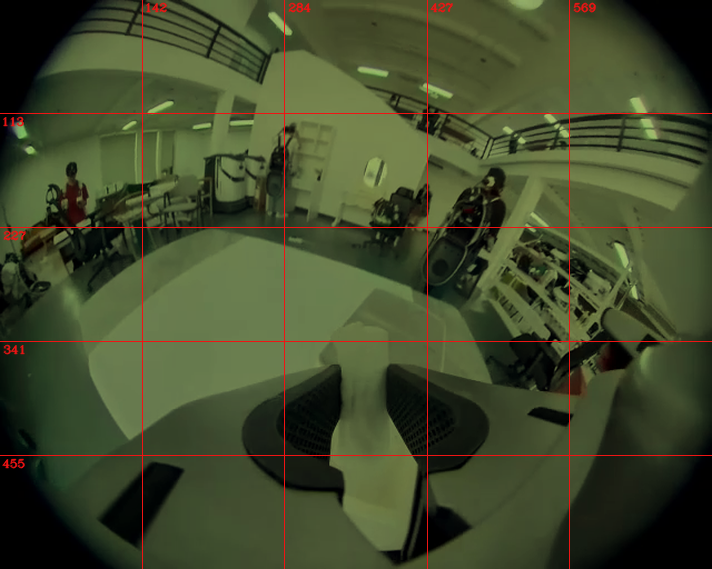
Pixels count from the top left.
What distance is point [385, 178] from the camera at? 3.07 meters
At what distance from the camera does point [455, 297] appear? 2.42 meters
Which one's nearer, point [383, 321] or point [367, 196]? Point [383, 321]
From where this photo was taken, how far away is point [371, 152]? 2.80 meters
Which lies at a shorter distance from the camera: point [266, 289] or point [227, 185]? Point [266, 289]
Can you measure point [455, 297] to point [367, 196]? 2.58 meters
